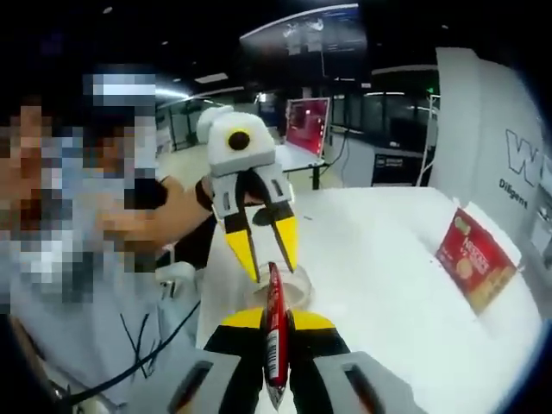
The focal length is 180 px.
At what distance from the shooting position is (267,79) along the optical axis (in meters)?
0.570

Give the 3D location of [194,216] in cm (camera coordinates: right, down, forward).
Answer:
(-16.1, -1.3, 33.1)

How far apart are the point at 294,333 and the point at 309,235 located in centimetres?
41.6

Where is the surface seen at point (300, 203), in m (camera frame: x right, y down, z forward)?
(0.082, -0.069, 0.627)

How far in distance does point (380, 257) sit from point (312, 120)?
0.526 m

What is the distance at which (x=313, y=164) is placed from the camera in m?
0.608

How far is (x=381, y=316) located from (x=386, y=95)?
4379 mm

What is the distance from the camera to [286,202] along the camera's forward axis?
0.185 meters

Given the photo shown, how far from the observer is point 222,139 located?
170 mm

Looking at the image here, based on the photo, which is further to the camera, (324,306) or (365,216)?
(365,216)

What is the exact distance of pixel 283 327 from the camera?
90 mm

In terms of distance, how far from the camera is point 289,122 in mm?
771

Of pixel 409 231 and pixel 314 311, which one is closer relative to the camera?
pixel 314 311

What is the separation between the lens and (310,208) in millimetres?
603

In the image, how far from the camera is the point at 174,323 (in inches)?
13.84

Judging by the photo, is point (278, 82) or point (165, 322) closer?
point (165, 322)

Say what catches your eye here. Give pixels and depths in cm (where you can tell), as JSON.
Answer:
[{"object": "clear plastic cup", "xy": [291, 289]}, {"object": "open laptop", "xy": [304, 128], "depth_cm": 66.1}, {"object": "thin red coffee sachet", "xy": [274, 345], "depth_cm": 7.4}]

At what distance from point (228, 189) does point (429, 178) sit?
9.409 feet
